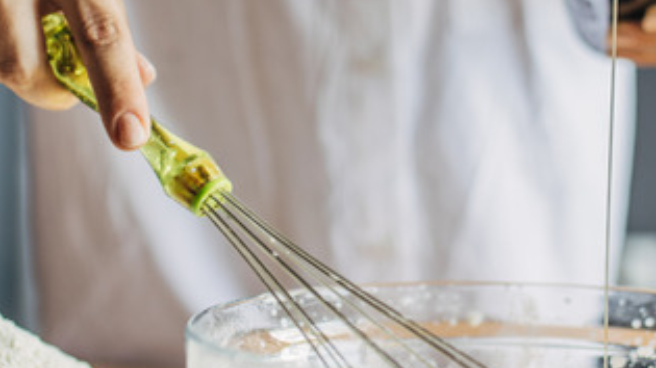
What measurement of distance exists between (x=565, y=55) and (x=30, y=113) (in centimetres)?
47

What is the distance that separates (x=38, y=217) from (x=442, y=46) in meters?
0.38

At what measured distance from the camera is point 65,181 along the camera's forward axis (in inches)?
41.1

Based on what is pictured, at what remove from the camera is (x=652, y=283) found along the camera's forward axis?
1.69 metres

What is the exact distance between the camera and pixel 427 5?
994 mm

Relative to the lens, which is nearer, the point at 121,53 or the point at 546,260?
the point at 121,53

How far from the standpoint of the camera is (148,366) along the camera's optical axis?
38.2 inches

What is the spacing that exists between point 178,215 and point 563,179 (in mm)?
323

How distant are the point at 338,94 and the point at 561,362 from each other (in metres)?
0.48

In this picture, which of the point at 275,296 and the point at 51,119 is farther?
the point at 51,119

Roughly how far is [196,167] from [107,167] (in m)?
0.55

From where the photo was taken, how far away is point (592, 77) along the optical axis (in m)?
1.04

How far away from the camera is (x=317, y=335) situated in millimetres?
497

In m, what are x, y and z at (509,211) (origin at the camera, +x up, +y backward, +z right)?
(-0.02, -1.01, 0.15)

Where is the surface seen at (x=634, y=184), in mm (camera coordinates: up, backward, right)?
(0, -1714, 435)

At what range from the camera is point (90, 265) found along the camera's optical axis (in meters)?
1.04

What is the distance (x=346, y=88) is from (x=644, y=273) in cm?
86

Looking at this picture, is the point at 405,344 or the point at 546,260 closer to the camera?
the point at 405,344

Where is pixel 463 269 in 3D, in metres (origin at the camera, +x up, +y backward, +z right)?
(-0.07, -1.01, 0.11)

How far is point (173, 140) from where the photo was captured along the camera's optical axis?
1.65 ft

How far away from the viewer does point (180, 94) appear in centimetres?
102
